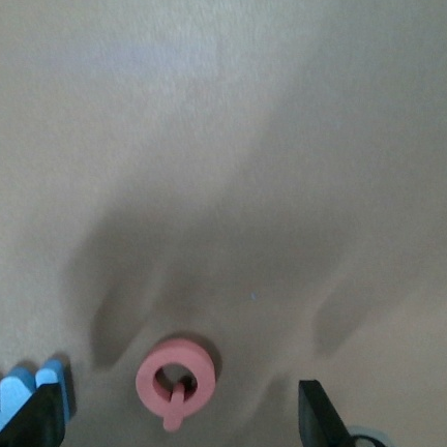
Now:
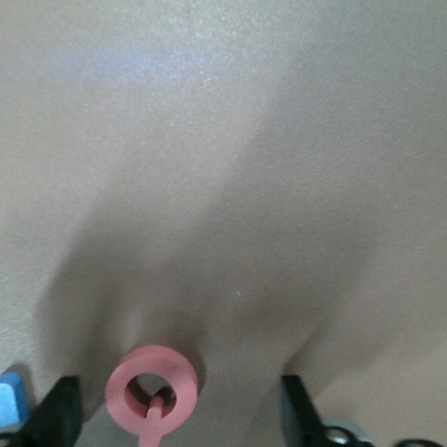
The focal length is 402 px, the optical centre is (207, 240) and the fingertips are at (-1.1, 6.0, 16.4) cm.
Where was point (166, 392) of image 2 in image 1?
[188, 379]
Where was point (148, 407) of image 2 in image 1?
[172, 392]
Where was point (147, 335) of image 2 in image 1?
[169, 330]
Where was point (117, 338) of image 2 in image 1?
[142, 332]
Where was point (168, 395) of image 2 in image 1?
[189, 382]
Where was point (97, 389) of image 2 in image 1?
[127, 377]
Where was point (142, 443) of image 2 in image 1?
[166, 424]
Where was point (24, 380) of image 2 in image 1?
[65, 367]
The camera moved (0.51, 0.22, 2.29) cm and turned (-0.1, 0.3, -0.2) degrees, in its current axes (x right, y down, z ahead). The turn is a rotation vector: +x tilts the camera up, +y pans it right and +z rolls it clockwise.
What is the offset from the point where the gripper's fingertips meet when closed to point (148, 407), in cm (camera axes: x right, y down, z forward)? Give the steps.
Same point in image 1: (172, 392)
Lens distortion: small
Without the rotation = (172, 392) rotated by (0.1, -0.3, 0.2) degrees = (169, 391)
Disparity in x = 169 − 148 = 21 px
Pixels from centre = 169 − 207 = -38 px
Depth = (focal length × move right − pixels from centre × move ahead) ÷ disparity = (402 × 0.51 − (-38) × 2.29) ÷ 21 = (205.02 − (-87.02)) ÷ 21 = 292.04 ÷ 21 = 13.9 cm
Right of the camera = (x − centre x) × depth ÷ focal length = (148 − 207) × 13.9 ÷ 402 = -2.0 cm
Down from the camera = (y − centre y) × depth ÷ focal length = (407 − 240) × 13.9 ÷ 402 = 5.8 cm
From the fingertips = (right, down, depth) − fingertips = (-2.0, 5.8, 13.9) − (-1.1, 6.0, 16.4) = (-0.9, -0.2, -2.5) cm
Between the fingers? yes
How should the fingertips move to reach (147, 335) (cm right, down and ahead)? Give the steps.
Same point in image 1: (169, 330)
Lens distortion: small
Without the rotation = (169, 330) rotated by (0.1, -0.3, 0.2) degrees = (167, 329)
Disparity in x = 167 − 147 = 20 px
Pixels from centre = 167 − 207 = -40 px
Depth = (focal length × move right − pixels from centre × move ahead) ÷ disparity = (402 × 0.51 − (-40) × 2.29) ÷ 20 = (205.02 − (-91.6)) ÷ 20 = 296.62 ÷ 20 = 14.8 cm
Right of the camera = (x − centre x) × depth ÷ focal length = (147 − 207) × 14.8 ÷ 402 = -2.2 cm
Down from the camera = (y − centre y) × depth ÷ focal length = (335 − 240) × 14.8 ÷ 402 = 3.5 cm
From the fingertips = (right, down, depth) − fingertips = (-2.2, 3.5, 14.8) − (-1.1, 6.0, 16.4) = (-1.1, -2.5, -1.6) cm
Between the fingers? no
